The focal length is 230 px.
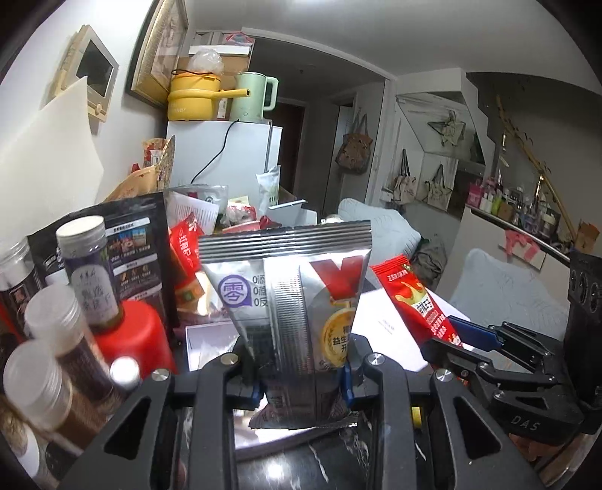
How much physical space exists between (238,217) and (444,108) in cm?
252.8

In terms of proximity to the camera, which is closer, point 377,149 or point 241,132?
point 241,132

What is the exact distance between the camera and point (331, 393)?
85mm

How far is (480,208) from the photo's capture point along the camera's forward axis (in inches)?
52.63

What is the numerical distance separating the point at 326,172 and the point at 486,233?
236.7 cm

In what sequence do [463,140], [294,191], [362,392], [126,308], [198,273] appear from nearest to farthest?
[362,392], [126,308], [198,273], [463,140], [294,191]

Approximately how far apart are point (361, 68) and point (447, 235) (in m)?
1.77

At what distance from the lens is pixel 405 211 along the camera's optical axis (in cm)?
221.5

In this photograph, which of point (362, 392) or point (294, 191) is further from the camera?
point (294, 191)

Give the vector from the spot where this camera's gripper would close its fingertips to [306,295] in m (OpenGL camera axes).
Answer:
(0.002, 0.021, 0.054)

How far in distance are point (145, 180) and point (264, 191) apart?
405 mm

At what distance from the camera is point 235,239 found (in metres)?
0.08

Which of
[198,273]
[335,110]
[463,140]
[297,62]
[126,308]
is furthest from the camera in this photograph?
[335,110]

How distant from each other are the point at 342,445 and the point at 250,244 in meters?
0.33

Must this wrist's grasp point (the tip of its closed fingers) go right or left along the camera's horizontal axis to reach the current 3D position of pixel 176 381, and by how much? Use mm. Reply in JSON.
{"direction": "left", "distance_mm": 45}

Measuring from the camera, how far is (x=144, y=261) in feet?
0.92

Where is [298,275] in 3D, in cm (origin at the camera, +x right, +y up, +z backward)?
(0.0, -0.7, -7.8)

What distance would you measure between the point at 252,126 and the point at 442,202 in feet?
7.62

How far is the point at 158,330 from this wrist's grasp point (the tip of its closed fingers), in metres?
0.20

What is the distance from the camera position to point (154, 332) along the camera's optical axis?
217mm

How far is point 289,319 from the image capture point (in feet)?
0.24

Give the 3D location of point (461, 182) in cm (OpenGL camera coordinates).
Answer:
(192.0, 85.8, -215.6)

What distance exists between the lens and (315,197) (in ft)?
11.45

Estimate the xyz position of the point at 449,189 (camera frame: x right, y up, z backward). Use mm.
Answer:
(1756, 769, -2222)

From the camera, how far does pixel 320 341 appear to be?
0.08 meters

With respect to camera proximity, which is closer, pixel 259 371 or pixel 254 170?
pixel 259 371

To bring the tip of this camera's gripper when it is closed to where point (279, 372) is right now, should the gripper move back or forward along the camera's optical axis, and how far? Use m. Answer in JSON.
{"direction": "back", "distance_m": 0.054}
